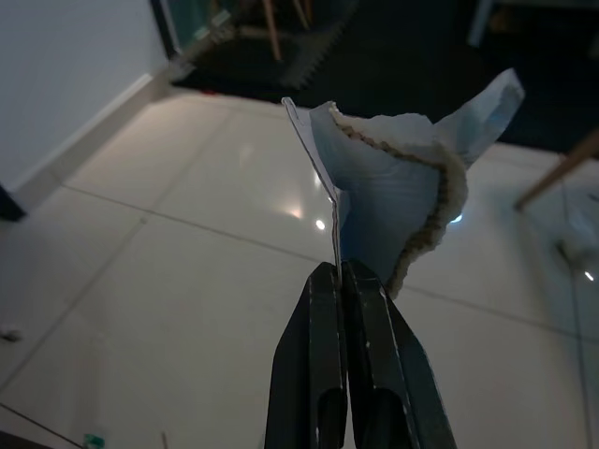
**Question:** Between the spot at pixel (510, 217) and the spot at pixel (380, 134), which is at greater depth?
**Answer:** The spot at pixel (510, 217)

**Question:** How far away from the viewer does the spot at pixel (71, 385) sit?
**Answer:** ~78.9 cm

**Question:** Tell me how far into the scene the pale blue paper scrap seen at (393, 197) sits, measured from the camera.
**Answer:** ~11.9 cm

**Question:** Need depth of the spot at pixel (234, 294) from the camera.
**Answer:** ~87.5 cm

